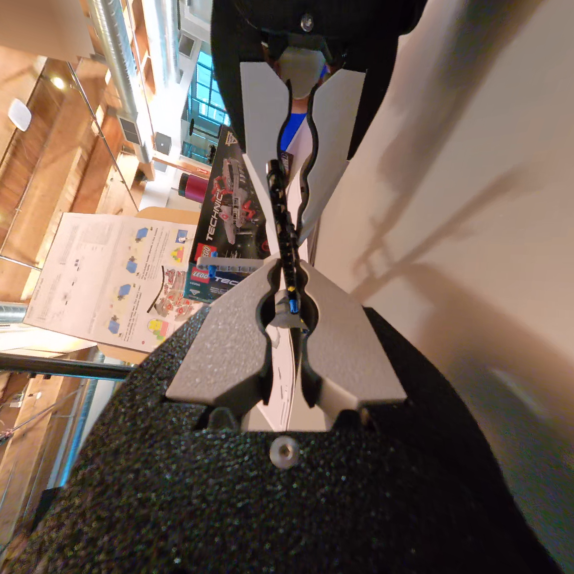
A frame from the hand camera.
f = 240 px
point-to-point distance the long black beam near column 281, row 217–the table near column 465, row 155: 10.4 cm
which farther the long black beam near column 281, row 217 vs the spot at column 165, row 20: The spot at column 165, row 20
the table near column 465, row 155 depth (from camera): 12.7 cm
more distant of the spot at column 71, row 164 / the spot at column 553, row 536: The spot at column 71, row 164
the spot at column 406, row 325 depth: 13.9 cm
est. distance the spot at column 97, row 273 to the spot at column 108, row 91: 583.4 cm
